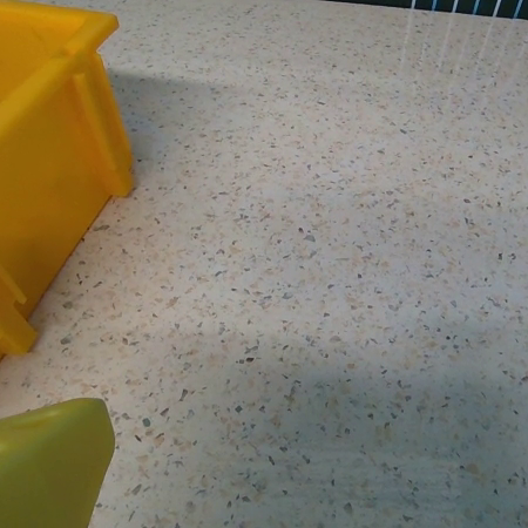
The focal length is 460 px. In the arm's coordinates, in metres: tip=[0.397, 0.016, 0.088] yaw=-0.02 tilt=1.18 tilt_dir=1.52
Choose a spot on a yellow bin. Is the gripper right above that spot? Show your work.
Yellow bin: at (40, 140)
Spot straight below the gripper: (317, 510)
Offset right in the image ≈ -0.108 m
Offset up in the image ≈ 0.107 m
Image right, in the arm's axes = (cos(yaw), sin(yaw)) = (cos(-0.02), sin(-0.02)) = (1.000, -0.020)
Image up, in the arm's axes = (-sin(yaw), cos(yaw)) = (0.020, 1.000)
Move = offset right × image right + offset up × image up = -0.108 × (1.000, -0.020) + 0.107 × (0.020, 1.000) = (-0.106, 0.109) m
Target = tip + move = (0.397, 0.016) + (-0.106, 0.109) = (0.291, 0.125) m
Length of the move = √((-0.106)² + 0.109²) = 0.152 m
Lined up (within 0.02 m)? 0.152 ≥ 0.02, so no
